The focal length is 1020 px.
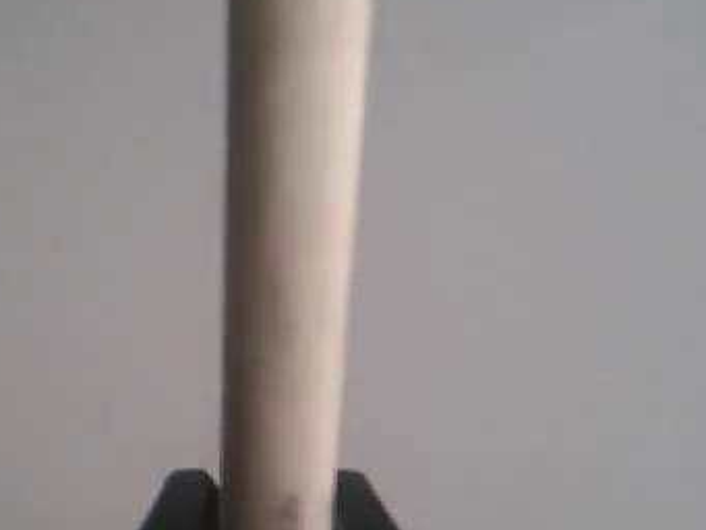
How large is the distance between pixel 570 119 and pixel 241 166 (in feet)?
1.483

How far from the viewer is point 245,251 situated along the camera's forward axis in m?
0.083

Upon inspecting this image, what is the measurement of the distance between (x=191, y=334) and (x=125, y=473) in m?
0.099

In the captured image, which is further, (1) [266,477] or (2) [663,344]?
(2) [663,344]

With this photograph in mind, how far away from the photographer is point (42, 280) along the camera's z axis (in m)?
0.617

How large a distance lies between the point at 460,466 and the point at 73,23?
33.8 cm

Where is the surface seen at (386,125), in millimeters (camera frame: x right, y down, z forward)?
(17, -73, 537)

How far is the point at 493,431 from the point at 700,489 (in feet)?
0.333

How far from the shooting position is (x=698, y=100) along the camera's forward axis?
0.495 metres

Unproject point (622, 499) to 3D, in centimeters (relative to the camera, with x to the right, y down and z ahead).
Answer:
(13.5, 11.9, 53.3)

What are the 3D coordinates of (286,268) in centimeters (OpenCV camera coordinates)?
(-0.5, 0.0, 8.2)

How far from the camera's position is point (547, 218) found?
0.523 meters

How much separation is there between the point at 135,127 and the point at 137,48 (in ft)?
0.148

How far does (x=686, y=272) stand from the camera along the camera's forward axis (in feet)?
1.674

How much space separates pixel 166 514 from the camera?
0.335 feet

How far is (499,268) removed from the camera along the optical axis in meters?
0.533

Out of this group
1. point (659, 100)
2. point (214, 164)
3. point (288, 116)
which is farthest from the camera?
point (214, 164)

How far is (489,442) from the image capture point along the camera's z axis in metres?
0.548

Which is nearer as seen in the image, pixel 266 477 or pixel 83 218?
pixel 266 477

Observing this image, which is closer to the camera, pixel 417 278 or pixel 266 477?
pixel 266 477

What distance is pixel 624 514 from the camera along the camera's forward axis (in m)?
0.534

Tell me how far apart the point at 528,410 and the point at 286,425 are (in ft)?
1.536

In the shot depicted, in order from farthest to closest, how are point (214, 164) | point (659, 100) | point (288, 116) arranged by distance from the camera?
point (214, 164)
point (659, 100)
point (288, 116)
